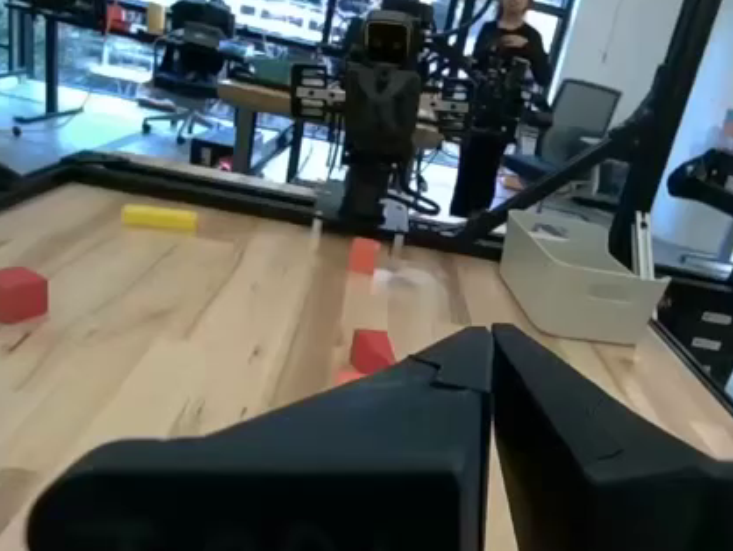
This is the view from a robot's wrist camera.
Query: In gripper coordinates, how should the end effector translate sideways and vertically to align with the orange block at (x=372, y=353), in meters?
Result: 0.060 left, then 0.173 down
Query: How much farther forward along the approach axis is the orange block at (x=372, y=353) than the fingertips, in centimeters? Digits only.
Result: 29.6
